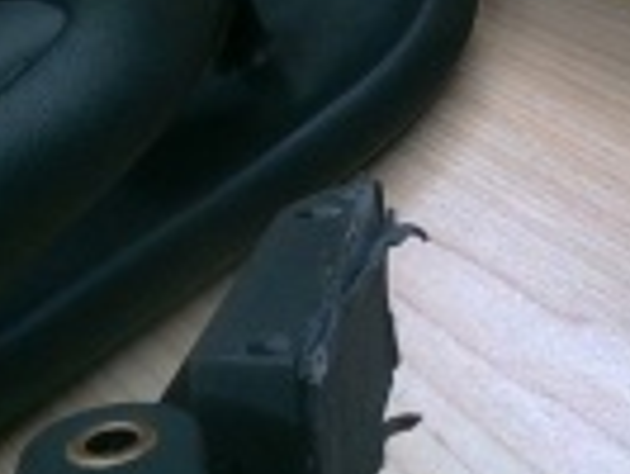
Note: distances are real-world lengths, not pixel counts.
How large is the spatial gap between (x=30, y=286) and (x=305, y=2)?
0.088m

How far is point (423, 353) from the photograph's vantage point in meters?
0.200

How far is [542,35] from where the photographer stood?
0.234 meters

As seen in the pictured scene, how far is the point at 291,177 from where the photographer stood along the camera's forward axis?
0.215 meters

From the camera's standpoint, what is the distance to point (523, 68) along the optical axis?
23.1cm

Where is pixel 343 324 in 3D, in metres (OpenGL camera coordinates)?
(0.003, -0.007, -0.081)

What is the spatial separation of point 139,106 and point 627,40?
0.108m

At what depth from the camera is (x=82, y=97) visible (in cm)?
18.7

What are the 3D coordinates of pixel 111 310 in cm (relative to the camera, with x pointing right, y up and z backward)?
(-3.8, -1.4, -21.1)

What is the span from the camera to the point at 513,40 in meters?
0.237

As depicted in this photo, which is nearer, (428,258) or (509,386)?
(509,386)

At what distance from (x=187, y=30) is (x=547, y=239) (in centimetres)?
8.0

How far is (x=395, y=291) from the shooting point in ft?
0.689

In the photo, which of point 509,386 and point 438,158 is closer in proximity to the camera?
point 509,386

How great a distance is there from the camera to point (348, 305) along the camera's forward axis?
8.3 centimetres

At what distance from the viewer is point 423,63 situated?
22.1cm

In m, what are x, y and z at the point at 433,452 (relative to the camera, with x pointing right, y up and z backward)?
(0.022, -0.039, -0.188)

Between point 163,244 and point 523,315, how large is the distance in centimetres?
7.2

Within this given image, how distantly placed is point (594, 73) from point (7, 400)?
0.137 m

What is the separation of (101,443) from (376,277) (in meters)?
0.028
